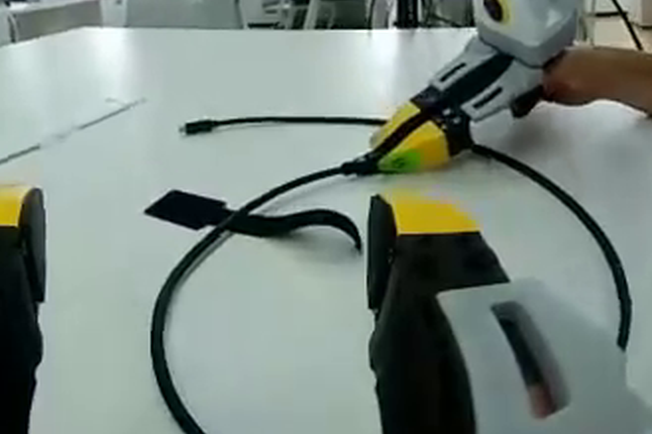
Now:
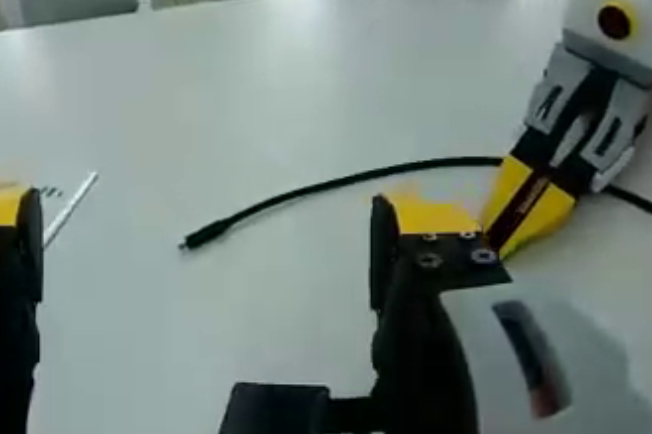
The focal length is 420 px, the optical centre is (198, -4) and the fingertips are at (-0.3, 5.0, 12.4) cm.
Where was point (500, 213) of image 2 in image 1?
[389, 137]
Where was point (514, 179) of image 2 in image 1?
[402, 117]
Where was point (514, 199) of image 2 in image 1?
[401, 129]
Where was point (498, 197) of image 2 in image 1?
[392, 127]
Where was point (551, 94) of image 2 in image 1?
[457, 67]
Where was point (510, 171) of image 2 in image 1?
[403, 112]
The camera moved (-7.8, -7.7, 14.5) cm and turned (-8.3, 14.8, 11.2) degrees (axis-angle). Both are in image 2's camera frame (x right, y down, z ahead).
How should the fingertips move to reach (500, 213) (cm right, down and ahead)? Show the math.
Same point in image 1: (389, 137)
Lens distortion: too large to triangulate
Estimated depth: about 15.6 cm
Right of the camera: about 15.9 cm
Down from the camera: about 11.5 cm
From the fingertips = (right, down, depth) - fingertips = (15.9, 11.5, 15.6) - (-0.3, 5.0, 12.4) = (16.2, 6.5, 3.2) cm
Would closing now pinch that exact spot? no
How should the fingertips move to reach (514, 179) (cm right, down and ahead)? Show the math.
Same point in image 1: (402, 117)
Lens distortion: too large to triangulate
Estimated depth: about 16.2 cm
Right of the camera: about 17.0 cm
Down from the camera: about 9.9 cm
From the fingertips = (right, down, depth) - fingertips = (17.0, 9.9, 16.2) - (-0.3, 5.0, 12.4) = (17.3, 4.9, 3.8) cm
Would closing now pinch that exact spot? no
